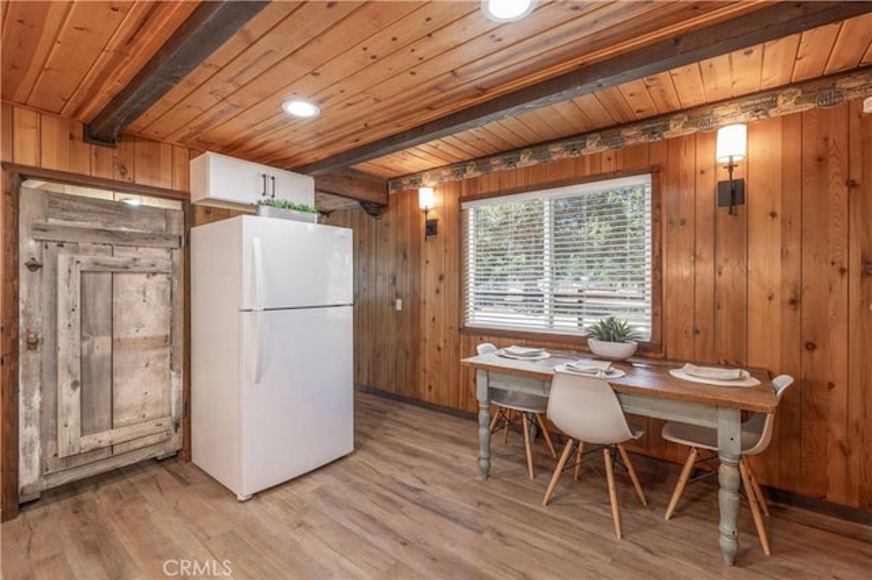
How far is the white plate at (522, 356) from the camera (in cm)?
274.0
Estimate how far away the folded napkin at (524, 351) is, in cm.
284.6
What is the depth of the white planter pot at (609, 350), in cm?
260.9
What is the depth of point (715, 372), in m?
2.148
